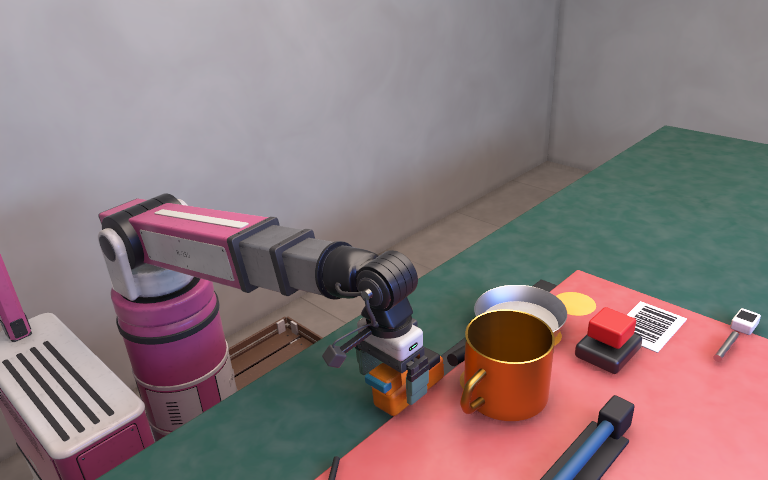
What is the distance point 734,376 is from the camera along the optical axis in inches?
40.52

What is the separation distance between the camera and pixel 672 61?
3.252 meters

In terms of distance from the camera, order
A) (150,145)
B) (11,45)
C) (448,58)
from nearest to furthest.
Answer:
1. (11,45)
2. (150,145)
3. (448,58)

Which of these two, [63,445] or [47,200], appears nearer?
[63,445]

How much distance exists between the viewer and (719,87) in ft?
10.303

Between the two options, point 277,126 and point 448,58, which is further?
point 448,58

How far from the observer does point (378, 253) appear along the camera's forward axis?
3067 mm

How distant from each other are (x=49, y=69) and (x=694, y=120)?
9.860 feet

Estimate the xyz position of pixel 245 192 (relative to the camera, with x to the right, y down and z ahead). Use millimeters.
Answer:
(-529, -181, 2376)

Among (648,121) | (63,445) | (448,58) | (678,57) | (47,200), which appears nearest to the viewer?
(63,445)

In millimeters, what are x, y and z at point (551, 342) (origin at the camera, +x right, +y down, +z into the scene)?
(259, 159, 963)

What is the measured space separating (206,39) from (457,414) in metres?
1.603

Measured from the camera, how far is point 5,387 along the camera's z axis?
1260 millimetres

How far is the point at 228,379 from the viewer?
153.2 cm

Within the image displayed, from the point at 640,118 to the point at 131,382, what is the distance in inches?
114.59

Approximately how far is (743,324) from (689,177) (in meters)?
0.744

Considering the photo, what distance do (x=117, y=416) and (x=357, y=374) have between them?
18.56 inches

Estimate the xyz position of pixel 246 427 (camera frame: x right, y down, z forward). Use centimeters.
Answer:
(-21.9, 29.8, 99.0)

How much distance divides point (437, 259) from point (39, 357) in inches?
76.33

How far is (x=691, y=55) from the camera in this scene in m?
3.176

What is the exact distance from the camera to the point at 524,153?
378.8 centimetres

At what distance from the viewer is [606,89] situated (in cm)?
356.1

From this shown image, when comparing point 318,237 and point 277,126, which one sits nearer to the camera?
point 277,126
